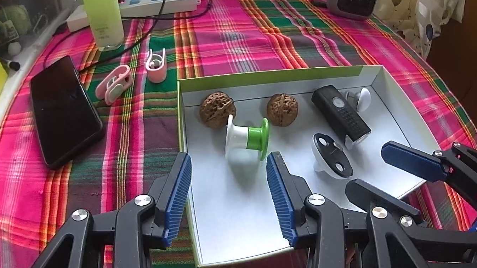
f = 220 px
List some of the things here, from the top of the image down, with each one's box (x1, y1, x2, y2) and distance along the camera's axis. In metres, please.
pink clip: [145, 48, 167, 83]; 0.238 m
black smartphone: [30, 56, 104, 169]; 0.176 m
pink clip: [95, 64, 133, 106]; 0.203 m
white shallow box: [178, 66, 439, 267]; 0.141 m
black rectangular device: [312, 85, 371, 149]; 0.169 m
brown walnut: [199, 91, 236, 130]; 0.175 m
brown walnut: [266, 93, 298, 127]; 0.182 m
green and white spool: [225, 114, 269, 160]; 0.159 m
black and white oval object: [312, 133, 353, 179]; 0.150 m

